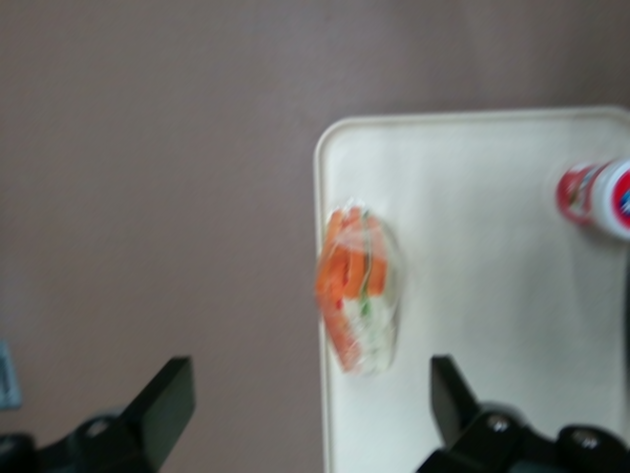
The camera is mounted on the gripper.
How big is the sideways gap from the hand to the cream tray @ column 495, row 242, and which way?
right 0.14 m

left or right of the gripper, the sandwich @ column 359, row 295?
right

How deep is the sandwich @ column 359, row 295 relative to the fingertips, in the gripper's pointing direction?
0.13 m

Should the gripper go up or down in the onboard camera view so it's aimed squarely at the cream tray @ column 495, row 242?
up

